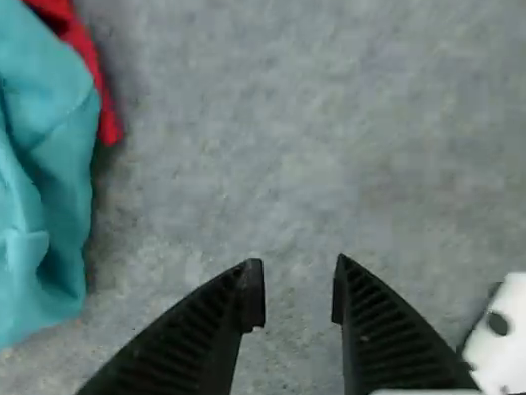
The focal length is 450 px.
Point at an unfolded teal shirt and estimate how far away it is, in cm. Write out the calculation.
Position in the image: (25, 182)
Endpoints: (37, 17), (37, 329)
Apparent size = 329 - 17 = 312 px
Actual size ≈ 10.7 cm
Distance from the camera = focal length · actual size / apparent size = 450 · 10.7 / 312 = 15.4 cm
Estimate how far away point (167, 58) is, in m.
0.17
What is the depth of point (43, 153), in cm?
15.4
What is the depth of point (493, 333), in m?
0.21
